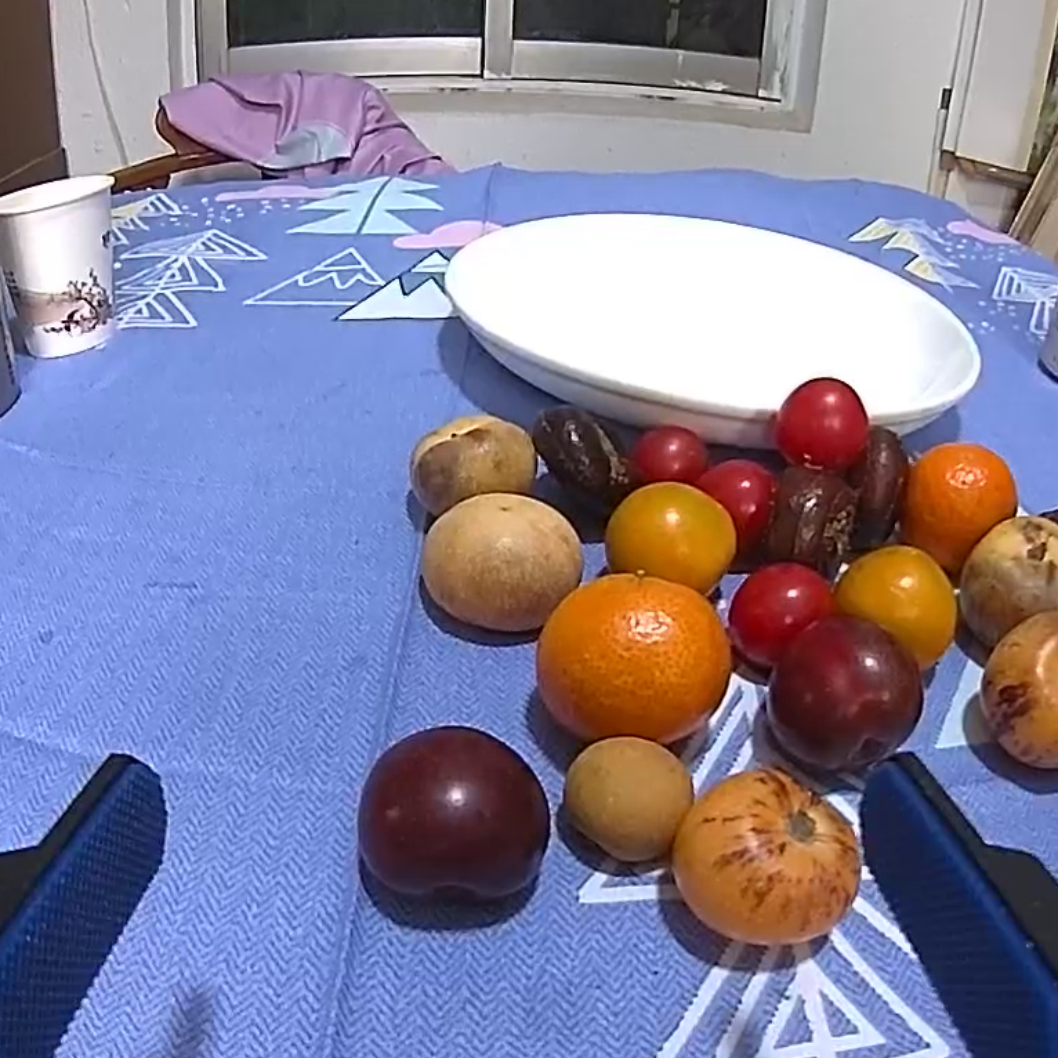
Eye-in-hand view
Report the vector from the camera to the dark plum as three numbers in inches, with axes x right, y up, z backward.
(-0.5, -2.2, -6.2)
